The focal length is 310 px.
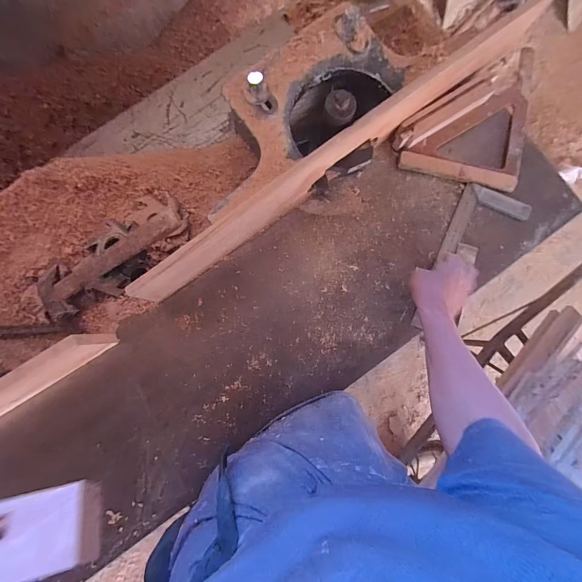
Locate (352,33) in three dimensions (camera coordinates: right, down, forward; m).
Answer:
(0.096, -0.402, 0.511)

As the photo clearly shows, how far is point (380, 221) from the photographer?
621mm

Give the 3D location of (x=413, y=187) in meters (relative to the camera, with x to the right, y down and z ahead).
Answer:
(0.240, -0.203, 0.632)

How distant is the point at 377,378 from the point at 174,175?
1.18m

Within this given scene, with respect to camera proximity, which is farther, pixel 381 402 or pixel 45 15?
pixel 381 402

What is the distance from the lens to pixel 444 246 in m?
0.62

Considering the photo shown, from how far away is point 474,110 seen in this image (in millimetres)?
650

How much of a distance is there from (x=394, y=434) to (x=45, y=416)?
125.1 cm

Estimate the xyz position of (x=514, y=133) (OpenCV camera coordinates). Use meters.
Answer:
(0.443, -0.312, 0.650)

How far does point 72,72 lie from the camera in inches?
40.98

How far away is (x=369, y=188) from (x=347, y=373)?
363 millimetres

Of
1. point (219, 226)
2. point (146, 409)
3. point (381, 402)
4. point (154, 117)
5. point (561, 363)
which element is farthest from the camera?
point (381, 402)

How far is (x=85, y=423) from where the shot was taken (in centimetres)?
55.6

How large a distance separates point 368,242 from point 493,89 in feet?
1.28

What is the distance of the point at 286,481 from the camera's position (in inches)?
13.30

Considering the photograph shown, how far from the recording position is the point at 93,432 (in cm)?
55.4

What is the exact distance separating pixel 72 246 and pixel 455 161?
0.75 meters

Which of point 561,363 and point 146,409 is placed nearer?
point 146,409

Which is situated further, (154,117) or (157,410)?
(154,117)

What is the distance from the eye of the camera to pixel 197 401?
0.56m

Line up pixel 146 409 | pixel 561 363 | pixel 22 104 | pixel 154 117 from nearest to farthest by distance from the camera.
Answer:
1. pixel 146 409
2. pixel 154 117
3. pixel 561 363
4. pixel 22 104

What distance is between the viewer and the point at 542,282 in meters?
1.47

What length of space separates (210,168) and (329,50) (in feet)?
0.92
